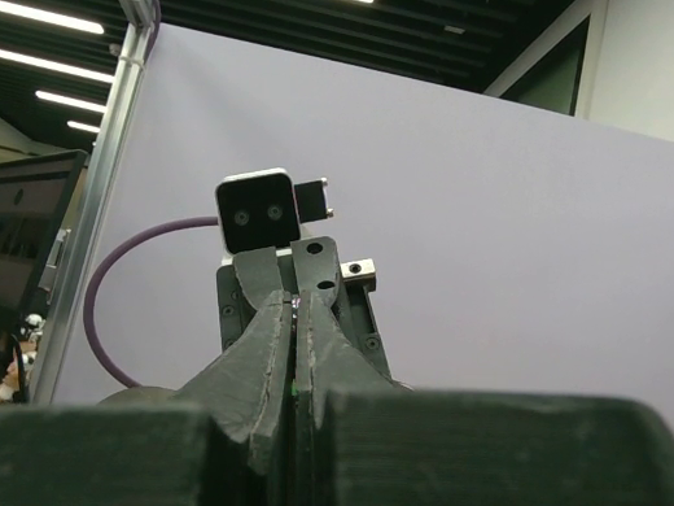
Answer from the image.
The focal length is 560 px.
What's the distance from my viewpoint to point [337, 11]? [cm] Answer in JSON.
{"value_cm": 294.7}
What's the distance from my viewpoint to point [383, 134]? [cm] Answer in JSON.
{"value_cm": 78.4}
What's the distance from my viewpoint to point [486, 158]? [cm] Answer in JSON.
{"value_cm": 79.9}
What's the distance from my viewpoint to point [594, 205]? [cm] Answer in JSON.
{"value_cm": 81.4}
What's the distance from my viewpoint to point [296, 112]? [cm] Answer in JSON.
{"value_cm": 77.1}
